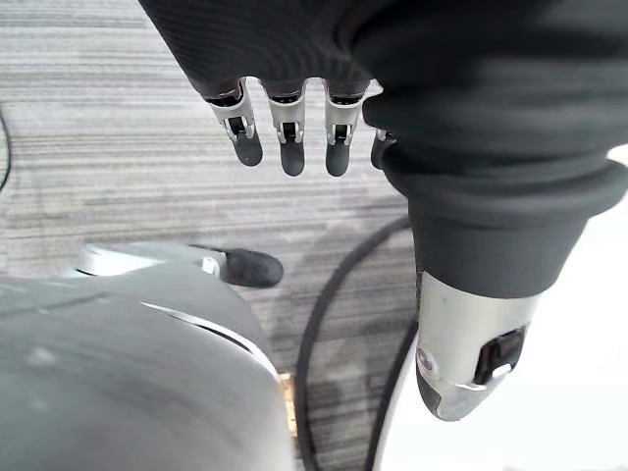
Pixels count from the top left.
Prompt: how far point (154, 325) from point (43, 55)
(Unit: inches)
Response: Point (43, 55) lies at a distance from point (154, 325) of about 27.8in.

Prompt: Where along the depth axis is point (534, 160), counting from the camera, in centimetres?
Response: The camera is separated from point (534, 160) by 4.8cm.

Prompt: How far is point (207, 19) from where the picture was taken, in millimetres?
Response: Seen from the camera, point (207, 19) lies at a depth of 71mm.

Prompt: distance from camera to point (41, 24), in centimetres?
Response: Relative to the camera, point (41, 24) sits at a depth of 53.9cm.

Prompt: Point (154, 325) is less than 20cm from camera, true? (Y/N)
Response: Y

